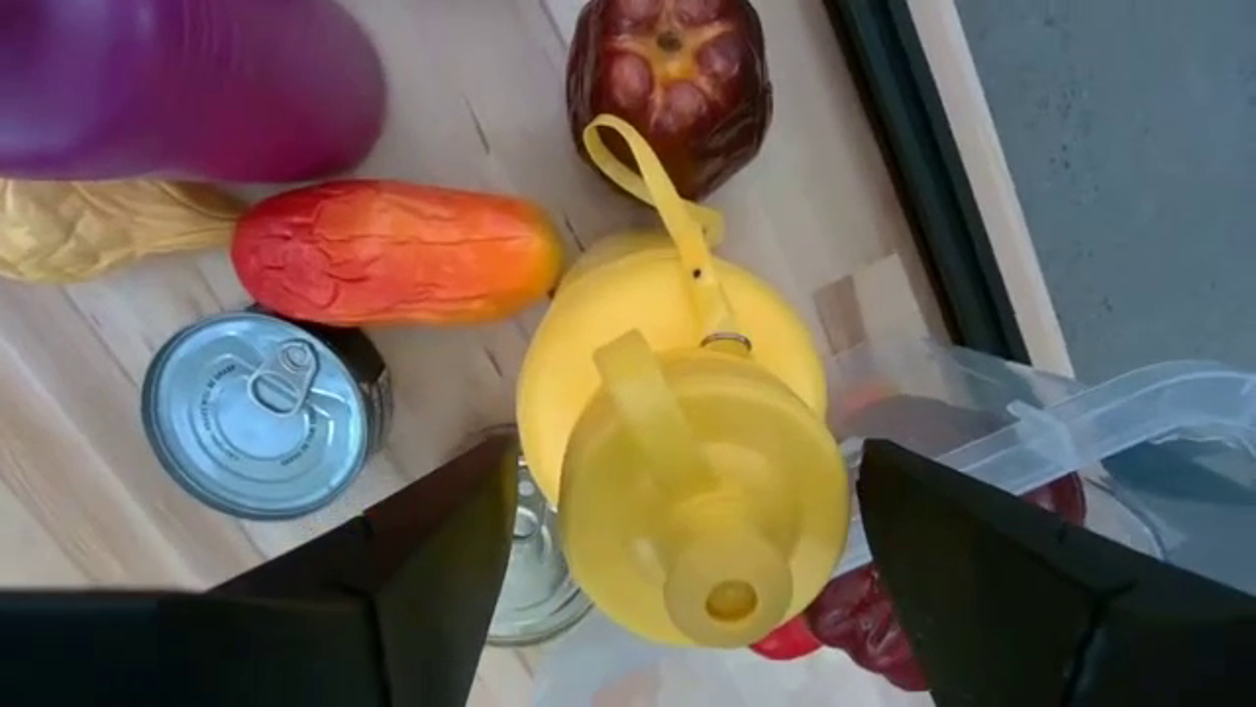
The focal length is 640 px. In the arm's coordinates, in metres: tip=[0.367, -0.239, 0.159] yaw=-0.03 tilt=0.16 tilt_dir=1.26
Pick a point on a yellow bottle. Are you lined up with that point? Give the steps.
Yellow bottle: at (681, 454)
Going straight down, the gripper lands at: (690, 463)
Gap right in the image ≈ -0.004 m
Gap up in the image ≈ 0.010 m
Image right, in the arm's axes = (cos(yaw), sin(yaw)) = (cos(-0.03), sin(-0.03)) = (1.000, -0.030)
Image up, in the arm's axes = (-sin(yaw), cos(yaw)) = (0.030, 1.000)
Move = gap right · image right + gap up · image up = -0.004 · (1.000, -0.030) + 0.010 · (0.030, 1.000) = (-0.004, 0.010) m
Goal = tip + move = (0.367, -0.239) + (-0.004, 0.010) = (0.363, -0.229) m
Distance to move = √((-0.004)² + 0.010²) = 0.011 m
Lined up (within 0.02 m)? 0.011 < 0.02, so yes
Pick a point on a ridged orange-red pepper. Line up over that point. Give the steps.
Ridged orange-red pepper: at (367, 252)
Going straight down, the gripper lands at: (690, 463)
Gap right in the image ≈ -0.093 m
Gap up in the image ≈ 0.029 m
Image right, in the arm's axes = (cos(yaw), sin(yaw)) = (cos(-0.03), sin(-0.03)) = (1.000, -0.030)
Image up, in the arm's axes = (-sin(yaw), cos(yaw)) = (0.030, 1.000)
Move = gap right · image right + gap up · image up = -0.093 · (1.000, -0.030) + 0.029 · (0.030, 1.000) = (-0.092, 0.032) m
Goal = tip + move = (0.367, -0.239) + (-0.092, 0.032) = (0.275, -0.207) m
Distance to move = √((-0.092)² + 0.032²) = 0.097 m
Lined up to begin with (within 0.02 m)? 0.097 ≥ 0.02, so no
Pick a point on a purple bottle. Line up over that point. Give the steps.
Purple bottle: at (193, 89)
Going straight down, the gripper lands at: (690, 463)
Gap right in the image ≈ -0.106 m
Gap up in the image ≈ 0.069 m
Image right, in the arm's axes = (cos(yaw), sin(yaw)) = (cos(-0.03), sin(-0.03)) = (1.000, -0.030)
Image up, in the arm's axes = (-sin(yaw), cos(yaw)) = (0.030, 1.000)
Move = gap right · image right + gap up · image up = -0.106 · (1.000, -0.030) + 0.069 · (0.030, 1.000) = (-0.104, 0.072) m
Goal = tip + move = (0.367, -0.239) + (-0.104, 0.072) = (0.263, -0.167) m
Distance to move = √((-0.104)² + 0.072²) = 0.126 m
Lined up to begin with (within 0.02 m)? 0.126 ≥ 0.02, so no
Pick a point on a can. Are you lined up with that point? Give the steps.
Can: at (267, 391)
Going straight down, the gripper lands at: (690, 463)
Gap right in the image ≈ -0.143 m
Gap up in the image ≈ -0.024 m, ignoring height (the point only appears above the landing spot because of the viewpoint)
Image right, in the arm's axes = (cos(yaw), sin(yaw)) = (cos(-0.03), sin(-0.03)) = (1.000, -0.030)
Image up, in the arm's axes = (-sin(yaw), cos(yaw)) = (0.030, 1.000)
Move = gap right · image right + gap up · image up = -0.143 · (1.000, -0.030) + (-0.024) · (0.030, 1.000) = (-0.144, -0.020) m
Goal = tip + move = (0.367, -0.239) + (-0.144, -0.020) = (0.223, -0.259) m
Distance to move = √((-0.144)² + (-0.020)²) = 0.145 m
Lined up (within 0.02 m)? 0.145 ≥ 0.02, so no
